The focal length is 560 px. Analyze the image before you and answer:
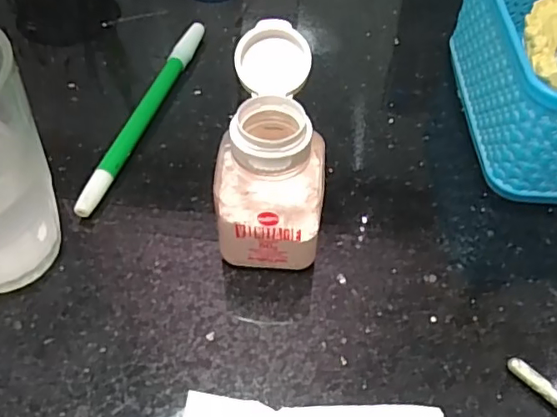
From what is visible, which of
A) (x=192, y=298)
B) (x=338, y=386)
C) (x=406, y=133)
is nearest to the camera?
(x=338, y=386)

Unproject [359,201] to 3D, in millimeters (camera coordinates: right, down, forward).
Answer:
(38, -3, 261)

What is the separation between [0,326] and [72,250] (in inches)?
1.64

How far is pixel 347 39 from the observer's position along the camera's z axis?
34.0cm

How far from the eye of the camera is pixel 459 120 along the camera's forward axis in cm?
29.4

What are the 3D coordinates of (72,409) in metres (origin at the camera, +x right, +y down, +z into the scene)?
(-0.074, 0.072, 0.199)

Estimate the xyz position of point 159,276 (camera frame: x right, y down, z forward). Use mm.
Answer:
(-50, 29, 233)

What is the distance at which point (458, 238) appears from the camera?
9.77 inches

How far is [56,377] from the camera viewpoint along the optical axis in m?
0.206

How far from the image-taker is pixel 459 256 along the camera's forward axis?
0.795 feet

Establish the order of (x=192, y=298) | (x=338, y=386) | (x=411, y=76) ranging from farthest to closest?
1. (x=411, y=76)
2. (x=192, y=298)
3. (x=338, y=386)

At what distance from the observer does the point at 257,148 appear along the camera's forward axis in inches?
7.54

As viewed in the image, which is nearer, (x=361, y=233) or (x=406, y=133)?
(x=361, y=233)

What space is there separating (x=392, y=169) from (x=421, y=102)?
0.176ft

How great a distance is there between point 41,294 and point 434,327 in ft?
0.524

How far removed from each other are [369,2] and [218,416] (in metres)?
0.289

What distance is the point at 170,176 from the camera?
0.884 feet

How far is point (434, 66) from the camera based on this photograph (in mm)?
323

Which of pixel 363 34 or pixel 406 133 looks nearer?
pixel 406 133

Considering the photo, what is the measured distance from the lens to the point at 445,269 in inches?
9.38

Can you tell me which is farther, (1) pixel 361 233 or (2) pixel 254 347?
(1) pixel 361 233

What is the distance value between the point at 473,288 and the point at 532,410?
5.2 centimetres

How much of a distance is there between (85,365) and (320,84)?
0.623ft
